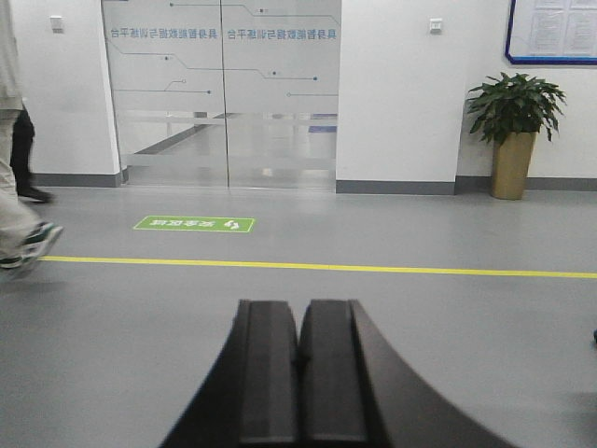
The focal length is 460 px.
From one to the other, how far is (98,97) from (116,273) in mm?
1851

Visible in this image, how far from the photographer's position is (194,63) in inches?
138.24

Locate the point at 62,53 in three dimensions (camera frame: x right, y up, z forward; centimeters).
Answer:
(-173.3, 116.3, 345.4)

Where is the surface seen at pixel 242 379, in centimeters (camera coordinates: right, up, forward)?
(-1.1, -3.4, 9.2)

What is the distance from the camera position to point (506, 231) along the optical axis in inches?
109.11

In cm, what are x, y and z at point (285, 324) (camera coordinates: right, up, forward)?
(-0.2, -2.7, 10.7)

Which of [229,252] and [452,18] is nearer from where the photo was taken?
[229,252]

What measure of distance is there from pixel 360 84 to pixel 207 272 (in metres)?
1.942

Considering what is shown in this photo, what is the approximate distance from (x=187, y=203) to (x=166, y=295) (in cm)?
140.6

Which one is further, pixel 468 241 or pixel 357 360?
pixel 468 241

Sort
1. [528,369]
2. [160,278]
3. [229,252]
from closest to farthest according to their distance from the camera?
1. [528,369]
2. [160,278]
3. [229,252]

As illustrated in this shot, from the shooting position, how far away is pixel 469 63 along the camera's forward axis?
3.482 meters

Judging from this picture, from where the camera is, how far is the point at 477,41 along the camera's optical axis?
347.5 centimetres

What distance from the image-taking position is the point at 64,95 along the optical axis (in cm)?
354.8

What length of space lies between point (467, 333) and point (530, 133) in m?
2.110

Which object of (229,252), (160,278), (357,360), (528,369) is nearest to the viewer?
(357,360)

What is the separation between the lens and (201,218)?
3.022 m

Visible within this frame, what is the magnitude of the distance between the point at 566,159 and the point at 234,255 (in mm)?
2821

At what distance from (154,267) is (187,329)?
0.641 m

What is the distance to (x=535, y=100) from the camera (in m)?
3.181

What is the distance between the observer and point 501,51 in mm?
3494

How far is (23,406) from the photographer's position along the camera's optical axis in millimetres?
1406

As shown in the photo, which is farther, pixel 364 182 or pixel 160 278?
pixel 364 182
